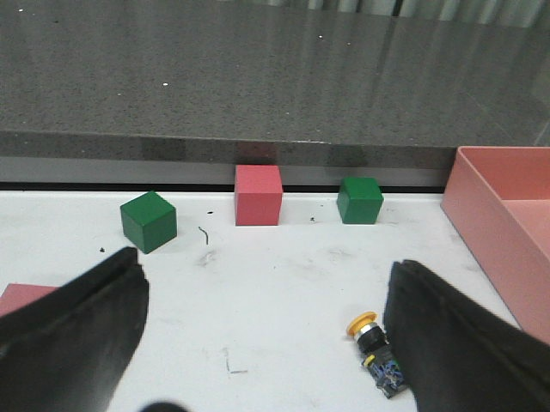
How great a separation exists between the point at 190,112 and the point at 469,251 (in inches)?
17.21

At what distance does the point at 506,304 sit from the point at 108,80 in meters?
0.633

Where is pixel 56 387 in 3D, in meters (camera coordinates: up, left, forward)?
(-0.035, 0.039, 0.075)

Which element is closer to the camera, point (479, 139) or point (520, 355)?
point (520, 355)

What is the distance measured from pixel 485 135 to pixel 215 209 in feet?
1.399

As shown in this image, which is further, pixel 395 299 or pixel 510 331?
pixel 395 299

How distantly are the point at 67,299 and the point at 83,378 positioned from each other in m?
0.016

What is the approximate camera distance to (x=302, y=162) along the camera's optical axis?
609mm

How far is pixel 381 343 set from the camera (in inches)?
16.88

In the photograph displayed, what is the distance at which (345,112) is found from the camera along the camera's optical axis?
0.662m

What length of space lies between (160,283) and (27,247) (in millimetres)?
171

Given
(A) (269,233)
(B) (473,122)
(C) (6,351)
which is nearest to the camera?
(C) (6,351)

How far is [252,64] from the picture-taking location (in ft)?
2.502

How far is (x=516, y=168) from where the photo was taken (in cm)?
63.8

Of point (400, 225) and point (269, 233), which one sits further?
point (400, 225)

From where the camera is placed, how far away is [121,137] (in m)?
0.551

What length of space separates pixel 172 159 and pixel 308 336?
29.6 cm

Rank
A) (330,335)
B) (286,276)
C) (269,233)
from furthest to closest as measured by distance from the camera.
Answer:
(269,233) > (286,276) > (330,335)

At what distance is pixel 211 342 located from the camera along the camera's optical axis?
43.9cm

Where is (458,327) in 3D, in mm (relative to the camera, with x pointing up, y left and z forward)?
(-27, -35, 81)

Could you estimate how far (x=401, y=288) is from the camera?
4.01 inches

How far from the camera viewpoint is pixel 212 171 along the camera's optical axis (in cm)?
60.6

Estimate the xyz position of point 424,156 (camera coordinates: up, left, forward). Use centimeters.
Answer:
(4.5, -21.8, 62.2)
